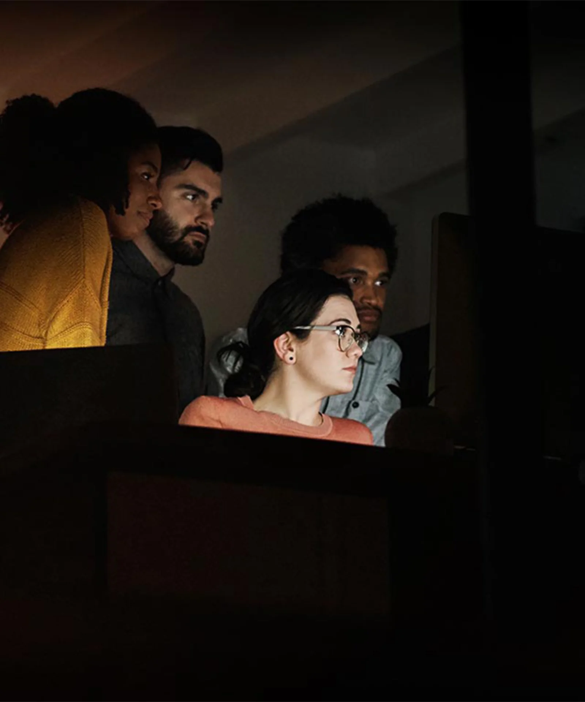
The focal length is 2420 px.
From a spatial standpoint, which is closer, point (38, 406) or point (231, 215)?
point (38, 406)

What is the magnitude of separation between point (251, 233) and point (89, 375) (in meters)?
3.91

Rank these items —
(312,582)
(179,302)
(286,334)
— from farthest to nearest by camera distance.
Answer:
(179,302) > (286,334) > (312,582)

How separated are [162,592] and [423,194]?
5.04 meters

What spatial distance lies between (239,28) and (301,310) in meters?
1.64

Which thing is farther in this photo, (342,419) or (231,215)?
(231,215)

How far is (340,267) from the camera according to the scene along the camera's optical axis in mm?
6905

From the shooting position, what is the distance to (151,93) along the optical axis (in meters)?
7.00

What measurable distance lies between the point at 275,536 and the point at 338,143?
16.3ft

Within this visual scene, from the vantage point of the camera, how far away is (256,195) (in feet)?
23.8

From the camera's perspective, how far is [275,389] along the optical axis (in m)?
5.58

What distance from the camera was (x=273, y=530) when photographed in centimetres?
265

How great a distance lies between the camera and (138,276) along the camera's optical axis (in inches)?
259

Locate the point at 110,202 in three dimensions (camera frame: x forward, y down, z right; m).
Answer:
(6.51, -0.40, -0.49)

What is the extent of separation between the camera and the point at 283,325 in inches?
222

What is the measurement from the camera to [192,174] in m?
6.90

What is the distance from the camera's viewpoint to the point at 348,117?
7525 mm

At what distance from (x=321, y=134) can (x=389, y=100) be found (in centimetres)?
25

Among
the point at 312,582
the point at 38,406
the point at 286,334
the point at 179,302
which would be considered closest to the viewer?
the point at 312,582

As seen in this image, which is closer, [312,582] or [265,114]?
[312,582]

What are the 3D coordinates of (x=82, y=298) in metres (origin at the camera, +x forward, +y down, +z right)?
(6.05, -0.13, -0.52)

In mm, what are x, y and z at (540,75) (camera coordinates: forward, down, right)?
(7435, -846, 763)

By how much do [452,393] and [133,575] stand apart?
123cm
